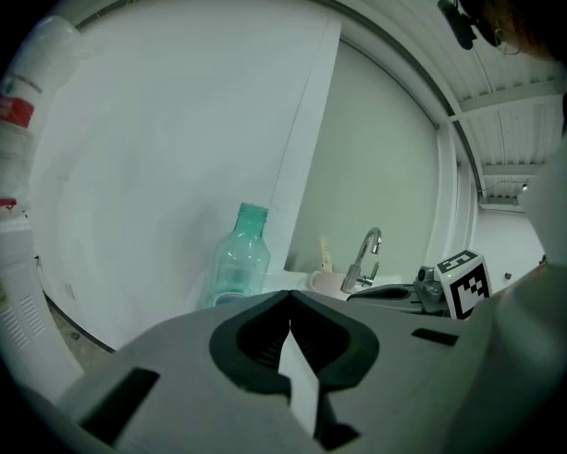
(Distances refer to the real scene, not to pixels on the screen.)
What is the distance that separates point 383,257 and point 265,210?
0.870 meters

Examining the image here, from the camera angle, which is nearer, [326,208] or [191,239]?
[191,239]

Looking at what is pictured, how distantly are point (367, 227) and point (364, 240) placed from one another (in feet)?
1.016

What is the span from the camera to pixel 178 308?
0.394 metres

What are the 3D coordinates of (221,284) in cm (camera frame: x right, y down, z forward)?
(-13.1, 12.1, 27.1)

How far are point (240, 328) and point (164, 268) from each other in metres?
0.490

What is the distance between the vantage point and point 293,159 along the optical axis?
16.44 inches

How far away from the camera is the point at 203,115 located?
0.331m

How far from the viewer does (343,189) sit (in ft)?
2.096

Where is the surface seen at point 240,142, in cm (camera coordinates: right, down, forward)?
(-13.3, -25.3, 37.3)

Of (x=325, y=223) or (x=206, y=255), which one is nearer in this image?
(x=206, y=255)

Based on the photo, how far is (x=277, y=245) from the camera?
0.444m

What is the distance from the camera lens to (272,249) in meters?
0.441

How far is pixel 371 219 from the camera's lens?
0.707 m

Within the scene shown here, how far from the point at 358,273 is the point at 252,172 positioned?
0.503 metres

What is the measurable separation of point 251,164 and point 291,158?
0.425 feet

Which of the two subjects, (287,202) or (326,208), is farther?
(326,208)

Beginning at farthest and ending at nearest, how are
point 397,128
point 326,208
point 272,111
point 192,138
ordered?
point 397,128, point 326,208, point 272,111, point 192,138

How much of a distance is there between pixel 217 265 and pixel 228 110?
0.457 meters

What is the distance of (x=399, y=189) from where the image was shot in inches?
29.57

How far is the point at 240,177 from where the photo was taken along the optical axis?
39.0 cm

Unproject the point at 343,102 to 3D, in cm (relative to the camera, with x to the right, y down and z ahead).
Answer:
(33.7, -71.1, 58.9)

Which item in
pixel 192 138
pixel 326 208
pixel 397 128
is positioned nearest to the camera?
pixel 192 138
